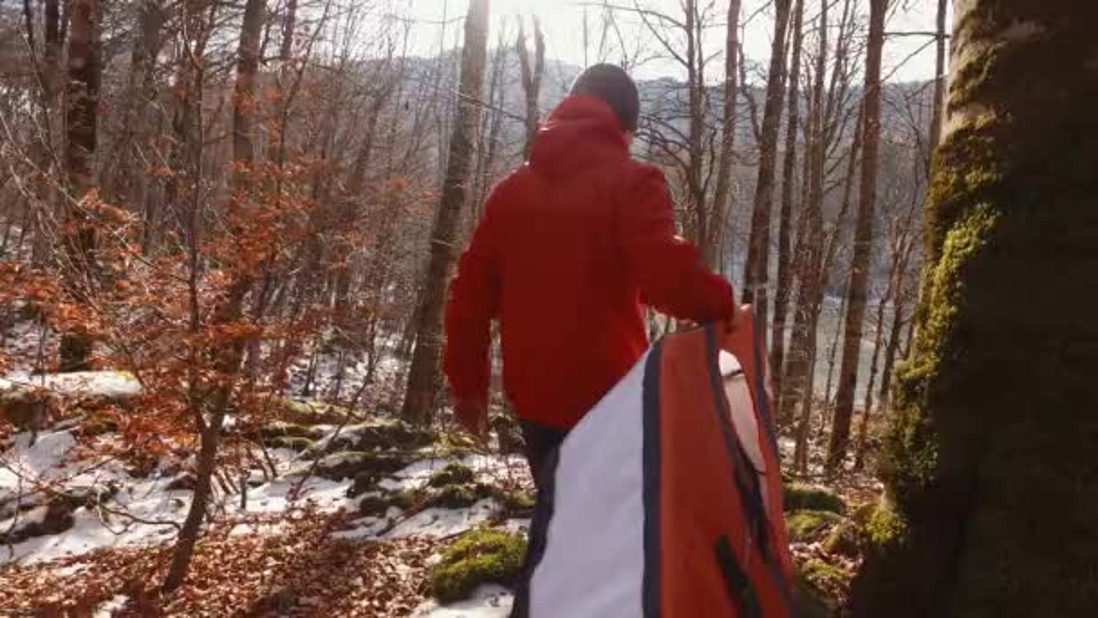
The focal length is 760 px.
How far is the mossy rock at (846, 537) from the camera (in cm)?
378.7
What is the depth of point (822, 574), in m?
3.248
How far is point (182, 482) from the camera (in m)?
8.203
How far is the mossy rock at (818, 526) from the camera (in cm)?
445.1
